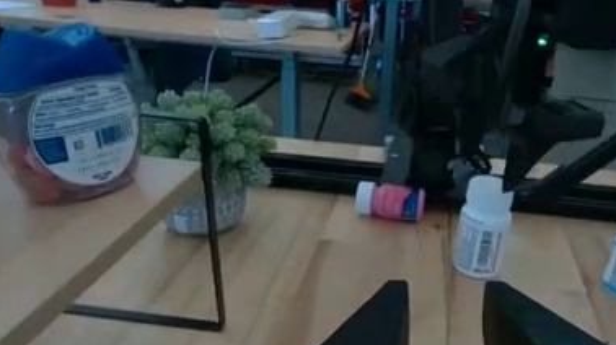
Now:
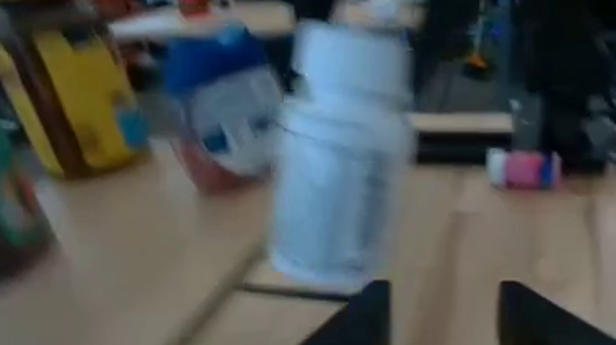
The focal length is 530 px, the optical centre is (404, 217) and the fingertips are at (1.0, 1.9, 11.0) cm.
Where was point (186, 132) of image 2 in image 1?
[15, 135]
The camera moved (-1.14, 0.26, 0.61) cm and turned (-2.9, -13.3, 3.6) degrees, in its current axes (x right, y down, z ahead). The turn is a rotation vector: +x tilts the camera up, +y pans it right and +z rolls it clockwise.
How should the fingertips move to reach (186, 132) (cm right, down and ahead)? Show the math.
Same point in image 1: (15, 135)
Lens distortion: small, but the parallax is too slight for a reliable depth
Depth: about 30.0 cm
Right of the camera = (x - centre x) * depth / focal length = (186 - 404) * 30.0 / 530 = -12.3 cm
Down from the camera = (y - centre y) * depth / focal length = (132 - 217) * 30.0 / 530 = -4.8 cm
From the fingertips = (right, down, depth) - fingertips = (-12.3, -4.8, 30.0) - (1.0, 1.9, 11.0) = (-13.3, -6.7, 19.0) cm
Is that point where the fingertips would close? no
